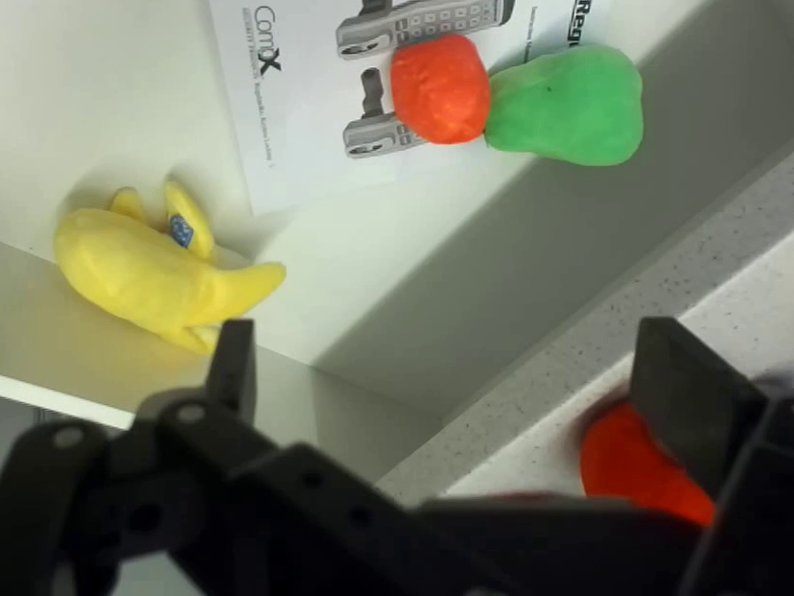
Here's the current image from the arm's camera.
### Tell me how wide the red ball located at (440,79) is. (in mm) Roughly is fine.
Approx. 48 millimeters

